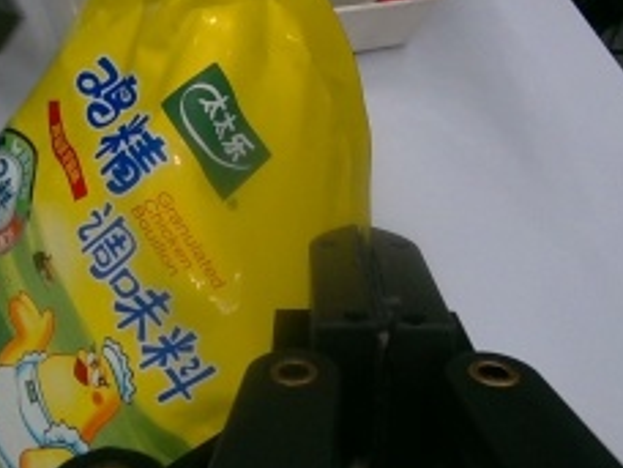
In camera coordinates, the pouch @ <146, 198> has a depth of 15.9 centimeters.
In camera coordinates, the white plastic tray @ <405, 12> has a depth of 34.9 centimeters.
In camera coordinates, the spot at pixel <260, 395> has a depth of 6.8 centimeters.
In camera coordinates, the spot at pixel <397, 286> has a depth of 9.0 centimeters.
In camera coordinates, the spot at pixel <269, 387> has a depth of 7.0 centimeters.
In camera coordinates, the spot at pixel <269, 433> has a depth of 6.2 centimeters.
